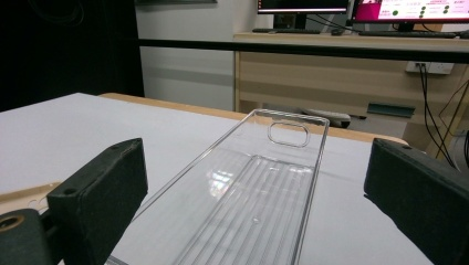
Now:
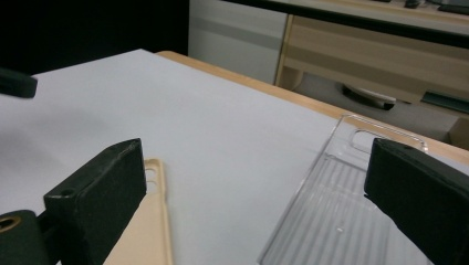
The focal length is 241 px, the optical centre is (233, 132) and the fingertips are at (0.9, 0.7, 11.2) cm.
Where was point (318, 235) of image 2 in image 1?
[230, 227]
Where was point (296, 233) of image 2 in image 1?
[207, 231]
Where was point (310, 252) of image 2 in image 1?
[219, 244]
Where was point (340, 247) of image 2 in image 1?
[253, 236]
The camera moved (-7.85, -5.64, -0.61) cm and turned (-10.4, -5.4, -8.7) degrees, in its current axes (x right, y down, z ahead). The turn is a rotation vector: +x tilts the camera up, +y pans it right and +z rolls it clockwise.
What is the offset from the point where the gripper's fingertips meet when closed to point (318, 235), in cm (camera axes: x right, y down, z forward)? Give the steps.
Match in image 1: (230, 227)
Lens distortion: small
Without the rotation = (230, 227) rotated by (10.4, 5.4, 8.7) degrees = (242, 180)
Shift in x = 242 − 318 = -76 px
Pixels from centre = 242 − 233 = 9 px
Depth = (focal length × move right − pixels from centre × move ahead) ÷ shift = (241 × (-7.85) − 9 × (-0.61)) ÷ (-76) = (-1891.85 − (-5.49)) ÷ (-76) = -1886.36 ÷ (-76) = 24.8 cm
Right of the camera = (x − centre x) × depth ÷ focal length = (318 − 233) × 24.8 ÷ 241 = 8.7 cm
Down from the camera = (y − centre y) × depth ÷ focal length = (235 − 132) × 24.8 ÷ 241 = 10.6 cm
From the fingertips = (right, down, depth) − fingertips = (8.7, 10.6, 24.8) − (0.9, 0.7, 11.2) = (7.8, 9.9, 13.6) cm
Between the fingers? no
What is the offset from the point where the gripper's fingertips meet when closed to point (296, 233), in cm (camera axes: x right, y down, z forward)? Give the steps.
Match in image 1: (207, 231)
Lens distortion: small
Without the rotation = (207, 231) rotated by (10.4, 5.4, 8.7) degrees = (220, 179)
Shift in x = 220 − 296 = -76 px
Pixels from centre = 220 − 233 = -13 px
Depth = (focal length × move right − pixels from centre × move ahead) ÷ shift = (241 × (-7.85) − (-13) × (-0.61)) ÷ (-76) = (-1891.85 − 7.93) ÷ (-76) = -1899.78 ÷ (-76) = 25.0 cm
Right of the camera = (x − centre x) × depth ÷ focal length = (296 − 233) × 25.0 ÷ 241 = 6.5 cm
Down from the camera = (y − centre y) × depth ÷ focal length = (233 − 132) × 25.0 ÷ 241 = 10.5 cm
From the fingertips = (right, down, depth) − fingertips = (6.5, 10.5, 25.0) − (0.9, 0.7, 11.2) = (5.6, 9.8, 13.8) cm
Between the fingers? no
